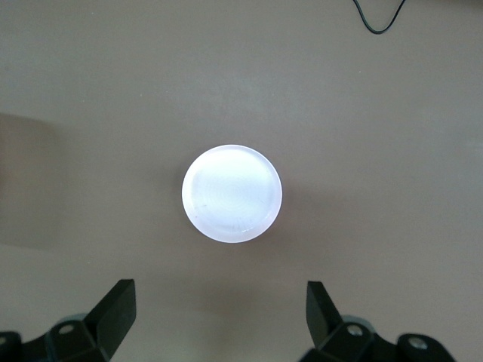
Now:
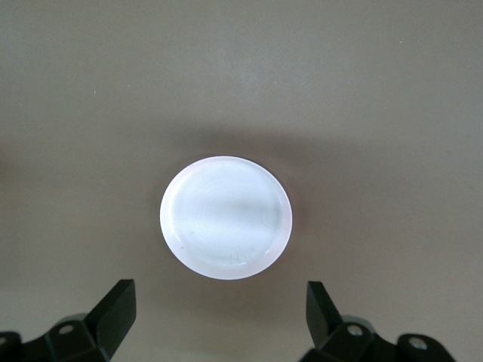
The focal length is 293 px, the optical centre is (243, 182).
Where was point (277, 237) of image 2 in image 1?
[270, 210]
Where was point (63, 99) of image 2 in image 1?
[116, 99]
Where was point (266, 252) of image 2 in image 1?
[262, 222]
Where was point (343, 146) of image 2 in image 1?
[321, 143]
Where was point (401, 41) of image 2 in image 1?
[360, 70]
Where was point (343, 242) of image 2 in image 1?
[320, 217]
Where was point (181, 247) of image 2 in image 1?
[195, 217]
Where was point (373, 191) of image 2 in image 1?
[343, 178]
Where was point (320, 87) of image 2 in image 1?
[304, 99]
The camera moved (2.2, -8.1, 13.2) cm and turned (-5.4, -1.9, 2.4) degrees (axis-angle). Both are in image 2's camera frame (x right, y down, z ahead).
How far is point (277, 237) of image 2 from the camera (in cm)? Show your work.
Same point in image 1: (270, 210)
Lens distortion: small
With the camera's turn undone = (270, 210) rotated by (5.4, 1.9, -2.4) degrees = (280, 181)
Disparity in y = 181 - 237 = -56 px
Pixels from centre = 181 - 182 = -1 px
Depth = (focal length × move down - pixels from centre × move ahead) / disparity = (293 × (-8.1) - (-1) × 13.2) / (-56) = (-2373.3 - (-13.2)) / (-56) = -2360.1 / (-56) = 42.1 cm
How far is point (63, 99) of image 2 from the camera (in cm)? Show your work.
Same point in image 1: (116, 99)
Lens distortion: small
With the camera's turn undone = (116, 99) rotated by (5.4, 1.9, -2.4) degrees = (120, 75)
Disparity in x = 120 - 63 = 57 px
Pixels from centre = 120 - 243 = -123 px
Depth = (focal length × move right - pixels from centre × move ahead) / disparity = (293 × 2.2 - (-123) × 13.2) / 57 = (644.6 - (-1623.6)) / 57 = 2268.2 / 57 = 39.8 cm
